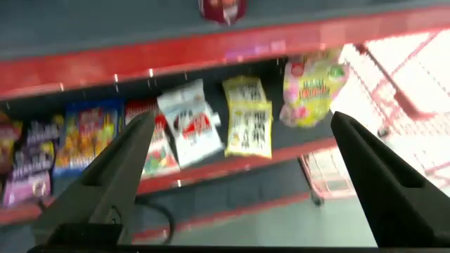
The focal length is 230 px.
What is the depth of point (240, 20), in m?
0.30
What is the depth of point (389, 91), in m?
0.58
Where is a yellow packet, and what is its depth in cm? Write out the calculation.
Position in the image: (245, 115)
Edge pixels: (228, 128), (271, 130)
Size in the image = √((271 - 228)² + (130 - 128)²) = 43 px
Physical size ≈ 12.3 cm
Depth = focal length · physical size / size in the image = 230 · 12.3 / 43 = 65.8 cm
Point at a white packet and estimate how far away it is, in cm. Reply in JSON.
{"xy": [184, 117], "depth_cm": 67.0}
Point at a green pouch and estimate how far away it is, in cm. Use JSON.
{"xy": [313, 77], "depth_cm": 60.6}
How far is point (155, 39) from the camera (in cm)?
28.8
